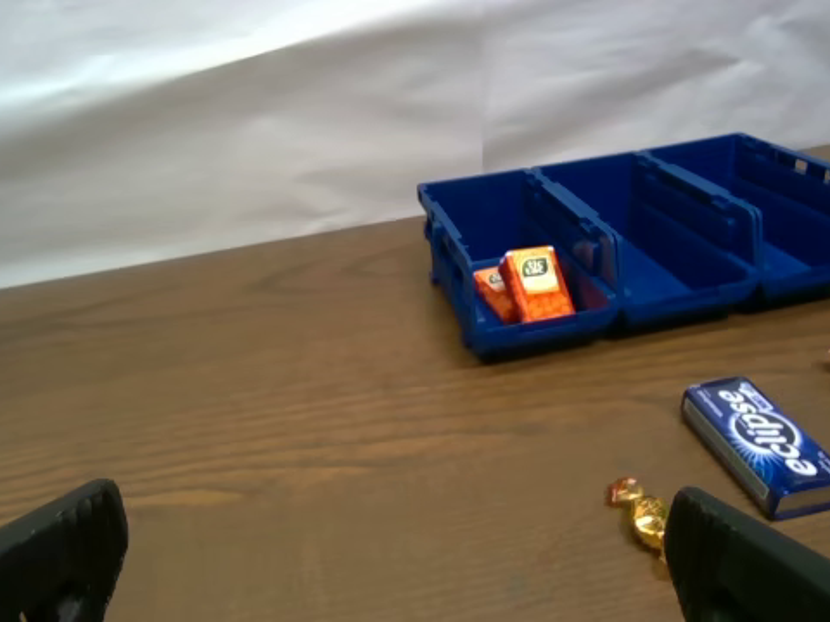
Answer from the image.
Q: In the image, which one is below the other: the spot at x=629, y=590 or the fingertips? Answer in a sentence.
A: The spot at x=629, y=590 appears below the fingertips in the image.
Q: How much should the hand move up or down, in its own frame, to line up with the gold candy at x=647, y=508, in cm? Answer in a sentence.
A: The TCP, moving up or down in the end effector's frame to center on the gold candy at x=647, y=508, needs to go 13.0 cm down.
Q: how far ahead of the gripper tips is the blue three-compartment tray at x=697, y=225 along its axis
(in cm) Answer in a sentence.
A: Looking down the gripper's axis, the fingertips are behind the blue three-compartment tray at x=697, y=225 by 34.7 cm.
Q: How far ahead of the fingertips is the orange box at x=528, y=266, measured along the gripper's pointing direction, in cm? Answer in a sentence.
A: Depth-wise, along the approach, the orange box at x=528, y=266 lies in front of the fingers by 30.5 cm.
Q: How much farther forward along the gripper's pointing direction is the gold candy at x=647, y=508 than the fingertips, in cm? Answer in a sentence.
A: The approach depth from the fingertips to the gold candy at x=647, y=508 is about 13.5 cm.
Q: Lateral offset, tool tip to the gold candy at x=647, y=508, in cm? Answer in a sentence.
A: The left-right offset of the gold candy at x=647, y=508 with respect to the end effector is 11.8 cm right.
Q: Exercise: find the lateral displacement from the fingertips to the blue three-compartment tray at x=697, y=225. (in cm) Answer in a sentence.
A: Lining my fingers up with the blue three-compartment tray at x=697, y=225 takes a sideways move of 21.3 cm right.
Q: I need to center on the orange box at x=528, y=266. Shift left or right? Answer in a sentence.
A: In this image, the orange box at x=528, y=266 sits on the gripper's right.
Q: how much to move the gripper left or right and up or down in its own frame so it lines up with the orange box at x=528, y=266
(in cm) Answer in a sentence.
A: The sideways and vertical offset from the gripper's axis to the orange box at x=528, y=266 is 8.2 cm right and 7.5 cm down.
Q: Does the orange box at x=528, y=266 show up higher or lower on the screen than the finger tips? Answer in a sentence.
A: The orange box at x=528, y=266 is higher in the image.
